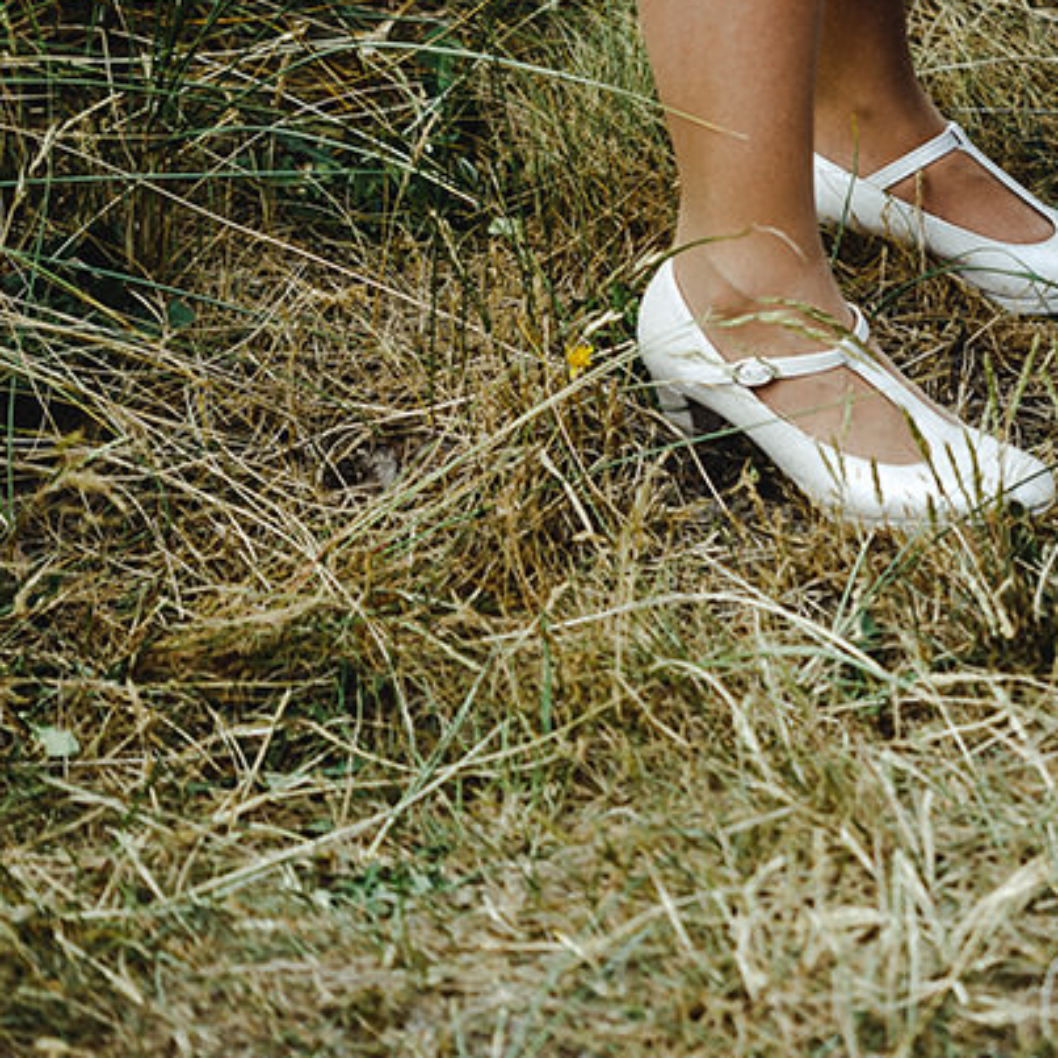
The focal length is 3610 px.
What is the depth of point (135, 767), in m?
1.849
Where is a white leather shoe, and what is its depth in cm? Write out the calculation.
Position in the image: (815, 460)
Edges: (636, 339), (1035, 513)
Size in pixels = sqrt((1035 - 636)**2 + (513 - 339)**2) = 435 px
Physical size ~ 23.9 cm
Distance = focal length * physical size / size in pixels = 3610 * 23.9 / 435 = 198.3 cm
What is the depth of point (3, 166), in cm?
217.4
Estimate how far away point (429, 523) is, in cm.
198.4
